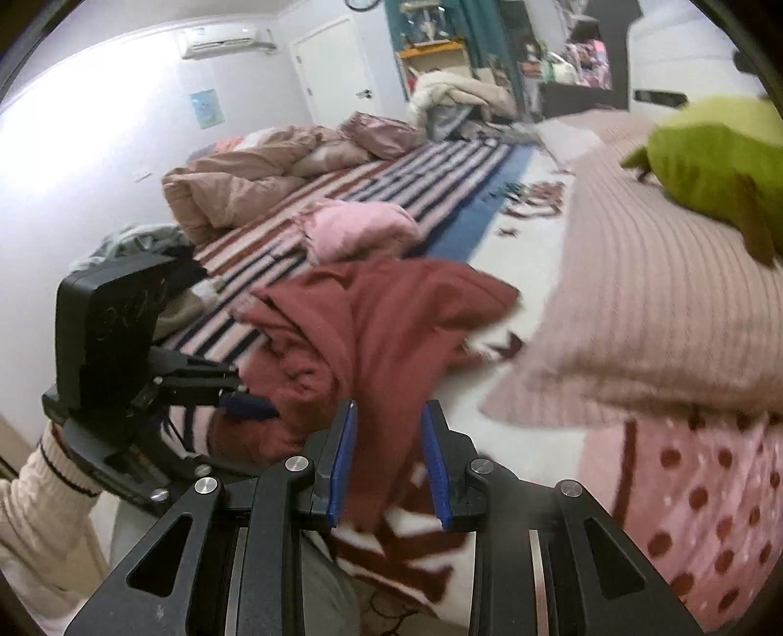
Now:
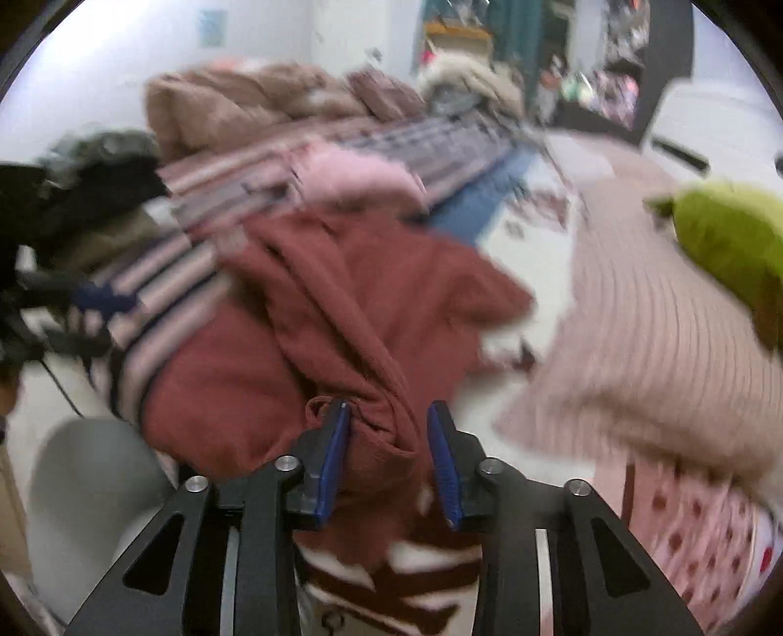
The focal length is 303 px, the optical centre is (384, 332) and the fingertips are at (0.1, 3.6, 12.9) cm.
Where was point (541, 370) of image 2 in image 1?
[526, 351]
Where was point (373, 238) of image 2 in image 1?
[374, 276]
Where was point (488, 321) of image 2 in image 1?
[474, 322]
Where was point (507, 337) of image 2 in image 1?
[494, 331]
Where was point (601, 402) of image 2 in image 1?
[580, 368]
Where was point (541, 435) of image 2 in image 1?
[523, 409]
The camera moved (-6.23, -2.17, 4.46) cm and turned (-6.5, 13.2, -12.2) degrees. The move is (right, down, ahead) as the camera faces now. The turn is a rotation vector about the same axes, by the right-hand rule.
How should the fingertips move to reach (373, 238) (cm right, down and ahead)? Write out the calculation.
Match in image 1: (374, 276)
Lens distortion: small
With the camera's turn undone = (374, 276) rotated by (6.5, -13.2, 12.2) degrees = (318, 229)
Disparity in x = 318 - 373 = -55 px
Pixels from centre = 318 - 384 = -66 px
Depth = (focal length * move right - pixels from centre * move ahead) / disparity = (303 * (-6.23) - (-66) * 4.46) / (-55) = (-1887.69 - (-294.36)) / (-55) = -1593.33 / (-55) = 29.0 cm
Right of the camera: about -1.1 cm
Down from the camera: about -9.4 cm
Offset = (right, down, depth) - fingertips = (-1.1, -9.4, 29.0) - (0.1, 3.6, 12.9) = (-1.2, -13.0, 16.1) cm
Would closing now pinch that exact spot? no
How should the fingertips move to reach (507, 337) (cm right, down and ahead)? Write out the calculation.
Match in image 1: (494, 331)
Lens distortion: small
With the camera's turn undone = (494, 331) rotated by (6.5, -13.2, 12.2) degrees = (422, 313)
Disparity in x = 422 - 507 = -85 px
Pixels from centre = 422 - 384 = 38 px
Depth = (focal length * move right - pixels from centre * move ahead) / disparity = (303 * (-6.23) - 38 * 4.46) / (-85) = (-1887.69 - 169.48) / (-85) = -2057.17 / (-85) = 24.2 cm
Right of the camera: about 10.5 cm
Down from the camera: about 0.4 cm
Offset = (right, down, depth) - fingertips = (10.5, 0.4, 24.2) - (0.1, 3.6, 12.9) = (10.4, -3.2, 11.3) cm
Would closing now pinch that exact spot? no
